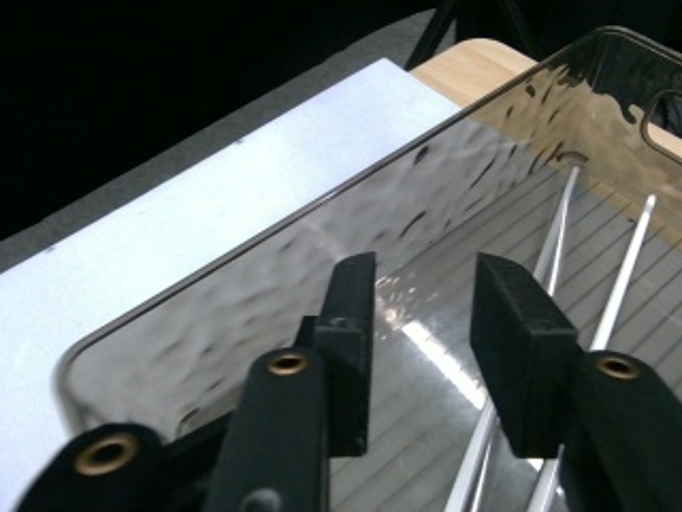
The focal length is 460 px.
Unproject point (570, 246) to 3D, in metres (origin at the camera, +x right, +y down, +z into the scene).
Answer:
(0.115, -0.005, 0.223)

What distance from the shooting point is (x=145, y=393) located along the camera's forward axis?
0.580 feet

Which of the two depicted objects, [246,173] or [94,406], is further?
[246,173]

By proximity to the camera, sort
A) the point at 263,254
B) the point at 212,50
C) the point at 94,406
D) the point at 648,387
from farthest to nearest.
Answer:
the point at 212,50, the point at 263,254, the point at 94,406, the point at 648,387

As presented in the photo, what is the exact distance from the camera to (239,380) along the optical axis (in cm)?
21.4

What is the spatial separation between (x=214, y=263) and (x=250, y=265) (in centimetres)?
1.4

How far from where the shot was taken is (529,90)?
0.658ft

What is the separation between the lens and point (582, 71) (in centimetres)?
21.6

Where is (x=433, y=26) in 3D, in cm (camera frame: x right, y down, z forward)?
(23.2, -57.2, 113.7)

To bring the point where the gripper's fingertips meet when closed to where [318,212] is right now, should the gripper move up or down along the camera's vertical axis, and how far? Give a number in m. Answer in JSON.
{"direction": "up", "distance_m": 0.022}

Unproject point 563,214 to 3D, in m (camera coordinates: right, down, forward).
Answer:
(0.117, -0.022, 0.235)

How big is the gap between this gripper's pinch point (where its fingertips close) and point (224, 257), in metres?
0.073

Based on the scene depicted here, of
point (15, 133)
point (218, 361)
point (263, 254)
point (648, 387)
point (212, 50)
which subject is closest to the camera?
point (648, 387)

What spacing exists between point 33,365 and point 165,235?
0.089 m

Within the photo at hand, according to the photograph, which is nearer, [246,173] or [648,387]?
[648,387]

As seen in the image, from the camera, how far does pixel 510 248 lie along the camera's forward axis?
22.8cm

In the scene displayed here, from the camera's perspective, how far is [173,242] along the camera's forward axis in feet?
0.874

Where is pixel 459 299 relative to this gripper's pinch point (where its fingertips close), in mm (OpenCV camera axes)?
(38, 14, 106)

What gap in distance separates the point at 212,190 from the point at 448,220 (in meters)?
0.143

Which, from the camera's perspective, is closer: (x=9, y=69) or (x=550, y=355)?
(x=550, y=355)

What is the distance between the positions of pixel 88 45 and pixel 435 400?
99.1 centimetres

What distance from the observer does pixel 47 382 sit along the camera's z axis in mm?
230

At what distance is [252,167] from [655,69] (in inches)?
8.57

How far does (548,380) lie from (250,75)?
1205 mm

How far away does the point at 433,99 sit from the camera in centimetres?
29.9

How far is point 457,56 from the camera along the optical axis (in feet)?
1.173

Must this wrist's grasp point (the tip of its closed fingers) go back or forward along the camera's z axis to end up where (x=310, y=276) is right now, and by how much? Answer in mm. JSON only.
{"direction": "forward", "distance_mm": 82}
